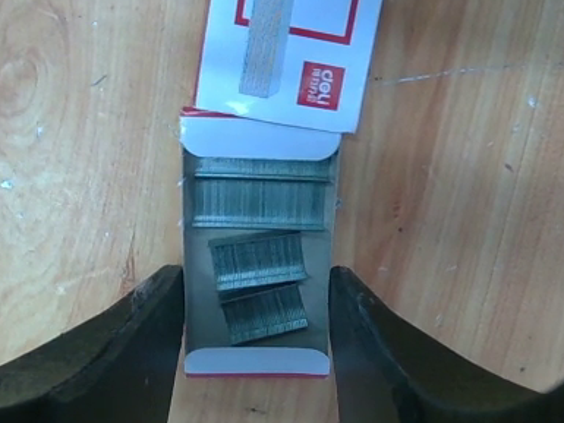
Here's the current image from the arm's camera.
In three-dimensional space, how far apart are pixel 526,21 and pixel 454,76? 1 inch.
Report the depth value at pixel 553,90. 6 inches.
So how far away from us is pixel 454,76 in this picture? 6 inches.
what is distance of pixel 526,21 to the camera 6 inches.
How far off is pixel 412,259 from whoever took this picture? 6 inches.
camera to pixel 372,278 distance pls 6 inches.
How far away does pixel 87,38 sit from the point where this was shot? 5 inches.
